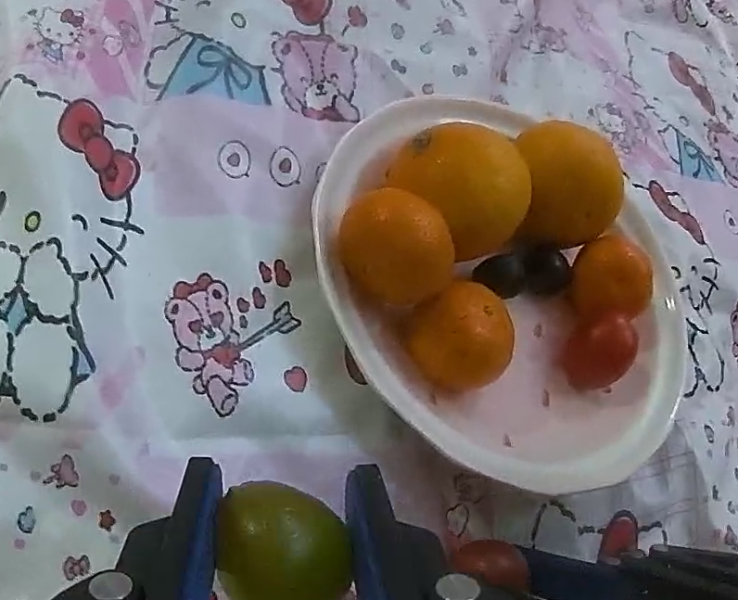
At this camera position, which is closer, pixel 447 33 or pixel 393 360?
pixel 393 360

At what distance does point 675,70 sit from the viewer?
387 mm

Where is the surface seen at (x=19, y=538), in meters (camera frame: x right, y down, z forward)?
(-0.111, 0.077, 0.147)

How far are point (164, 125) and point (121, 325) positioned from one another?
9.4 centimetres

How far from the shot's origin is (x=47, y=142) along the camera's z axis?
0.187 meters

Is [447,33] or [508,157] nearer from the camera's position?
[508,157]

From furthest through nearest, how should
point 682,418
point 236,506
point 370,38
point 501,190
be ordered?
point 370,38, point 682,418, point 501,190, point 236,506

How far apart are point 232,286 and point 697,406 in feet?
0.803

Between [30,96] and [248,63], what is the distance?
0.105 meters

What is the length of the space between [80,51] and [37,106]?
4.3 cm

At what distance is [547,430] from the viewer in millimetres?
236

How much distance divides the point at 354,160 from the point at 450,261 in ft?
0.217

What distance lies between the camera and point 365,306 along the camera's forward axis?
0.706 ft

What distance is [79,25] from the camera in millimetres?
219

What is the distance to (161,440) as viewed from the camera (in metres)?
0.176

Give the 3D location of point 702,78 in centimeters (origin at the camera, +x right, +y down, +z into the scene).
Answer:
(28.5, -18.5, 39.5)

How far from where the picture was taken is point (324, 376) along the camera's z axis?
0.690 feet

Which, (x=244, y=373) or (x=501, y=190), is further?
(x=501, y=190)

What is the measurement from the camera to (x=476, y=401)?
0.232 m

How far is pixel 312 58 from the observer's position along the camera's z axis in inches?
10.60

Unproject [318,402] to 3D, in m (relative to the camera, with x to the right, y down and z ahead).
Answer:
(-0.018, 0.037, 0.206)

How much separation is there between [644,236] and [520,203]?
4.25 inches

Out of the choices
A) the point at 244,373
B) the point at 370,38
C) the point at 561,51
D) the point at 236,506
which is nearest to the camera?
the point at 236,506
